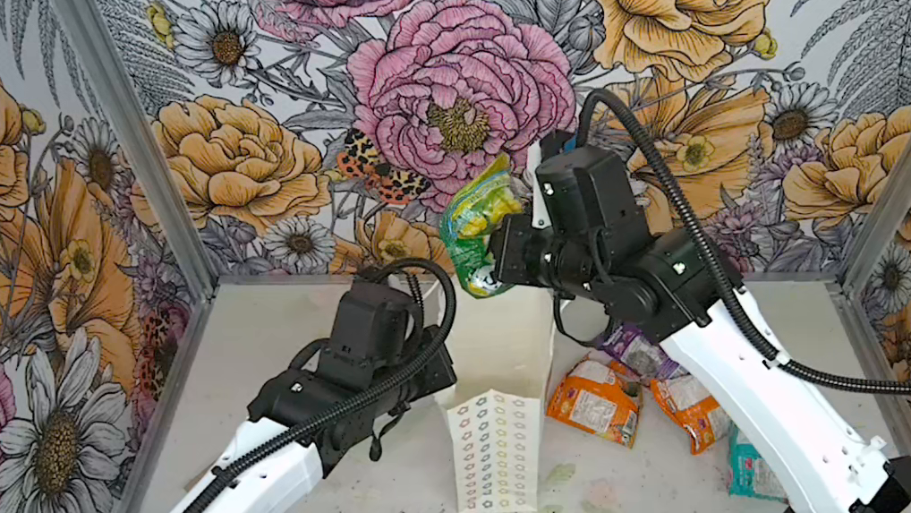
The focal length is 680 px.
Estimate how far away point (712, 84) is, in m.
1.00
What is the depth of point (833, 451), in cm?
48.8
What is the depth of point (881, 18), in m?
0.92
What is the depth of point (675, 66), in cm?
97.4
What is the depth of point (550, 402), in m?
1.03
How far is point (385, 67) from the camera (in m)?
0.97
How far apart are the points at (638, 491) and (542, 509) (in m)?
0.14
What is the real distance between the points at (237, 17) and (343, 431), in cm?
67.1
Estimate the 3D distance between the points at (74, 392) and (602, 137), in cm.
83.5
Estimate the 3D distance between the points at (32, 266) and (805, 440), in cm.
86.5
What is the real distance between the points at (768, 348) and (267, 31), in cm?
79.8
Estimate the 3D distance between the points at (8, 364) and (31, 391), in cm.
5.1
